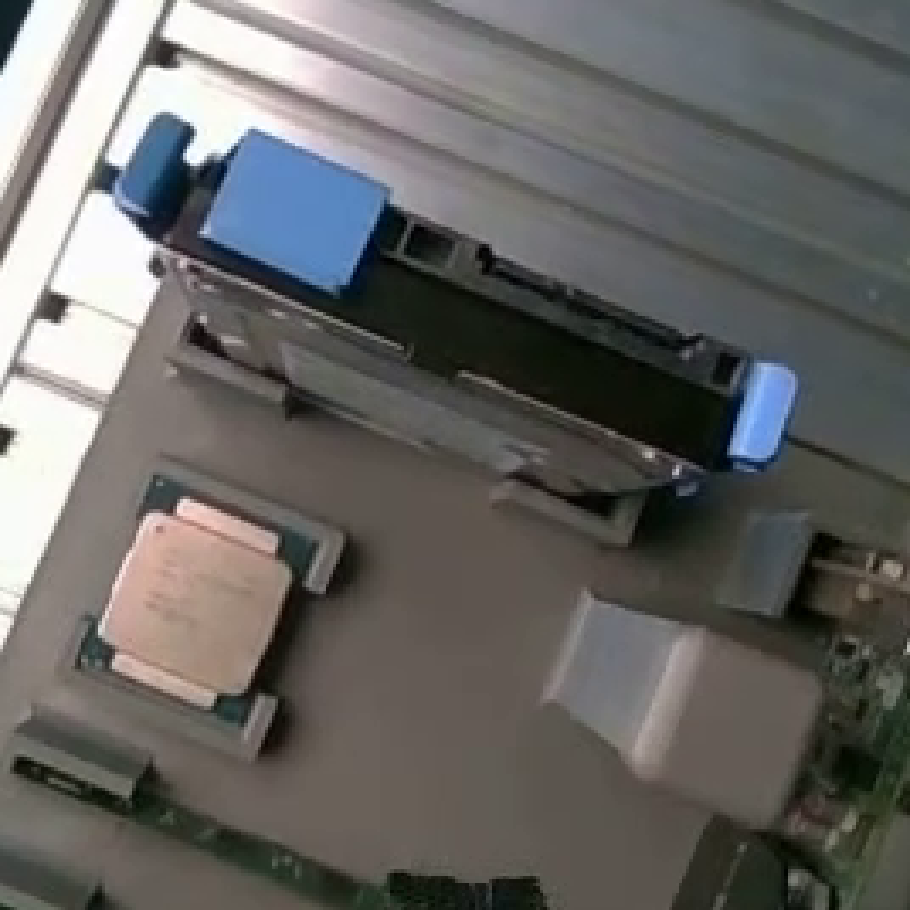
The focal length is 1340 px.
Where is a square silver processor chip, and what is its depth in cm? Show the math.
Pixel: (198, 599)
Edge pixels: (119, 571), (273, 635)
Size in pixels = sqrt((273 - 119)^2 + (635 - 571)^2) = 167 px
True size: about 4.4 cm
Depth = focal length * true size / size in pixels = 1340 * 4.4 / 167 = 35.3 cm
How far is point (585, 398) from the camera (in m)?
0.225
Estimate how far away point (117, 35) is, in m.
0.386
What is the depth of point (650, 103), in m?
0.394
